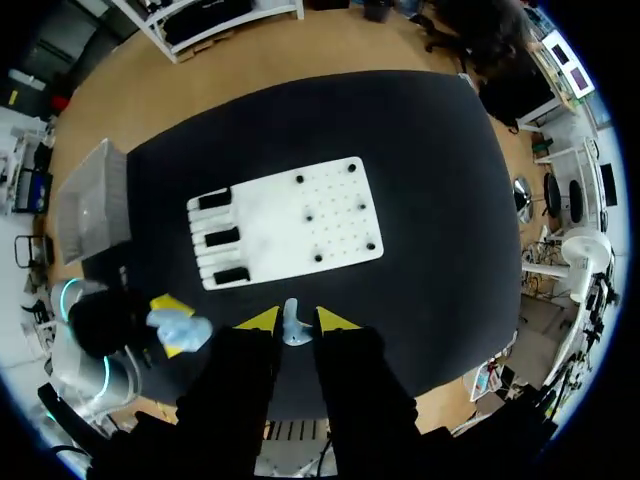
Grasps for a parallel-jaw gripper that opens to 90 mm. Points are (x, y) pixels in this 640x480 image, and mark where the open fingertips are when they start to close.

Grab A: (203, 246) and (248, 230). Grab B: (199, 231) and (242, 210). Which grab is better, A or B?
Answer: A

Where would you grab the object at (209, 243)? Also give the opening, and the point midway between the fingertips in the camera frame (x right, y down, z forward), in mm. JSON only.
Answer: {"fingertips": [[222, 224], [227, 250]], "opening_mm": 42, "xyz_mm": [-128, 7, 315]}

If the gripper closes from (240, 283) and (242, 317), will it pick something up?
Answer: No

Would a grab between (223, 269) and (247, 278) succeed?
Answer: No

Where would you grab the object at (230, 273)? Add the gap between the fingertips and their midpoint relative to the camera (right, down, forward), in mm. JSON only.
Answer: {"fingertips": [[232, 260], [238, 286]], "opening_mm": 42, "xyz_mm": [-110, 63, 314]}

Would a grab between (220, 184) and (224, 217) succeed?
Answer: Yes

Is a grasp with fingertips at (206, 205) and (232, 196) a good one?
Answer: No

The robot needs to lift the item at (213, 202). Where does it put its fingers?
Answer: [[216, 188], [220, 214]]

